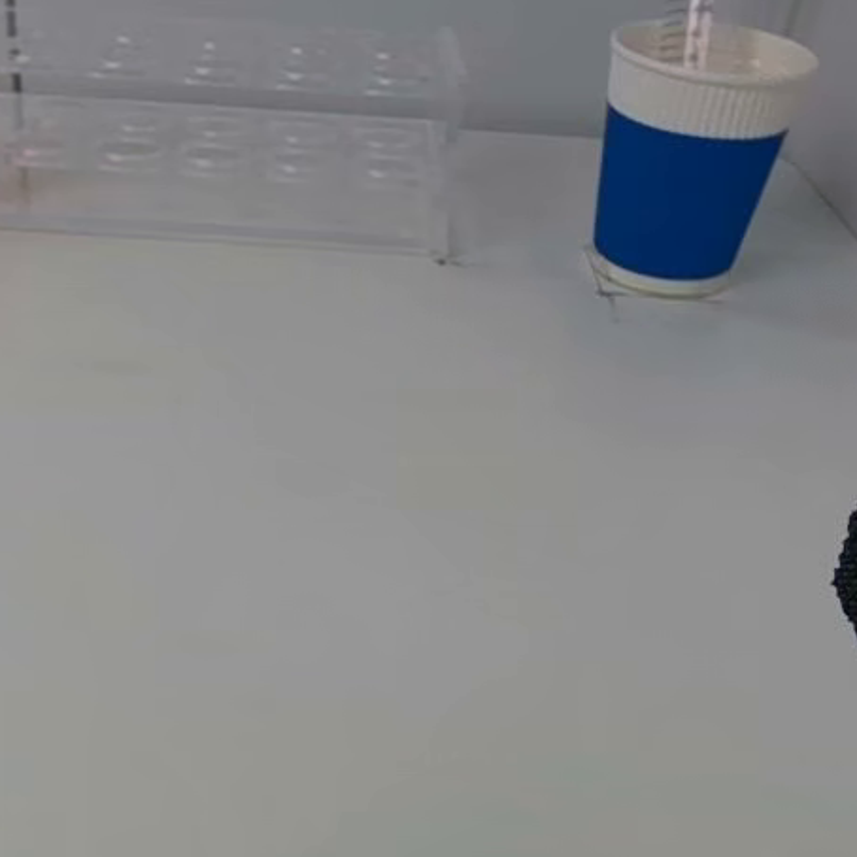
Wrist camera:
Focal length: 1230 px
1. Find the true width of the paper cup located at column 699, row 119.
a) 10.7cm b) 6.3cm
b
